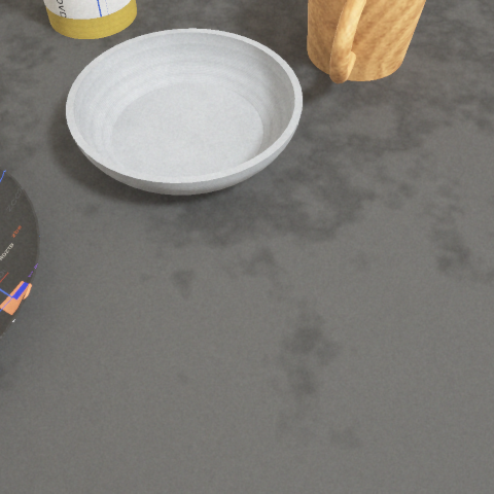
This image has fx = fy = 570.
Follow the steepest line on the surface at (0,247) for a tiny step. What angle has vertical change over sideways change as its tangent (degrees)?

23 deg

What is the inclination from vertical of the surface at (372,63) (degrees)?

5 deg

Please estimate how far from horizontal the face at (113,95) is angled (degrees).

46 deg

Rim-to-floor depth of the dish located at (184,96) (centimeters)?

2.5 centimetres

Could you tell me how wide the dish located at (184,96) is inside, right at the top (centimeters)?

11.9 centimetres

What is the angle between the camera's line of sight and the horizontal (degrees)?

53 deg

